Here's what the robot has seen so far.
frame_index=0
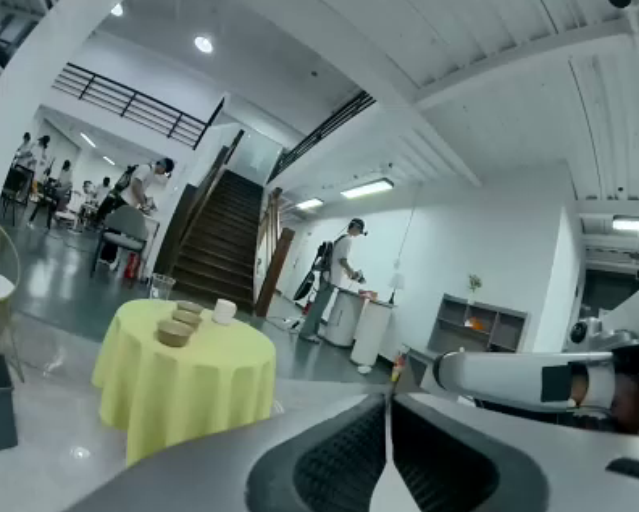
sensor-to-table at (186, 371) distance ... 2 feet
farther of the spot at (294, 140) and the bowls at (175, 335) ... The spot at (294, 140)
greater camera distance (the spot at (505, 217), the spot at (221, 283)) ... The spot at (221, 283)
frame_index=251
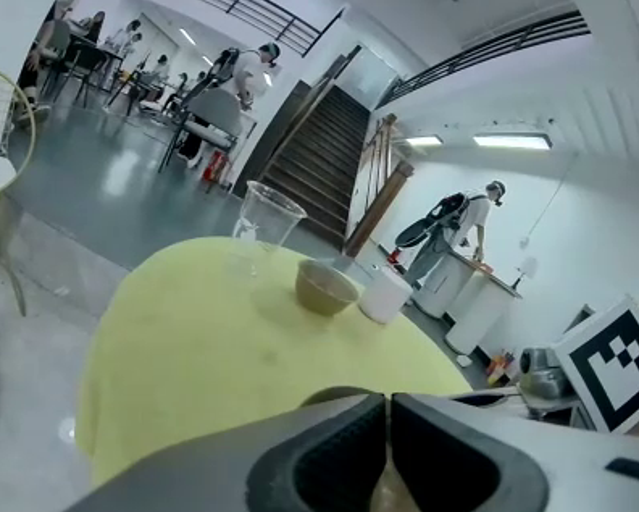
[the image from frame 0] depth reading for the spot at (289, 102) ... 23 feet
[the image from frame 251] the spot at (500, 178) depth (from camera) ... 9 feet
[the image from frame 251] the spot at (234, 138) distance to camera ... 7 feet
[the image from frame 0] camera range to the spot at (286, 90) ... 22 feet
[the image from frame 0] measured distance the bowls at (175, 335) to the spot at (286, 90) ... 25 feet
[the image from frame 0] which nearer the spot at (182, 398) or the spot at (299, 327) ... The spot at (182, 398)
